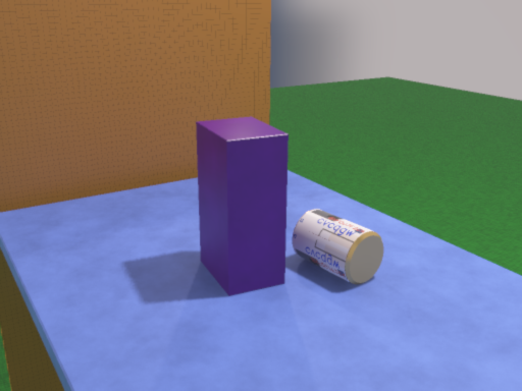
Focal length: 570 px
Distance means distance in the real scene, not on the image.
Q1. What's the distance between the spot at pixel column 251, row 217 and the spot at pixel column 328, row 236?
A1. 12 cm

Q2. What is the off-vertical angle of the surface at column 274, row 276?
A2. 0°

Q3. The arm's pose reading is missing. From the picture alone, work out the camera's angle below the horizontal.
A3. 20°

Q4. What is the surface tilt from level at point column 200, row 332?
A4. 0°

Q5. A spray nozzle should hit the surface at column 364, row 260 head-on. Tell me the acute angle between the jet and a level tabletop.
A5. 0°

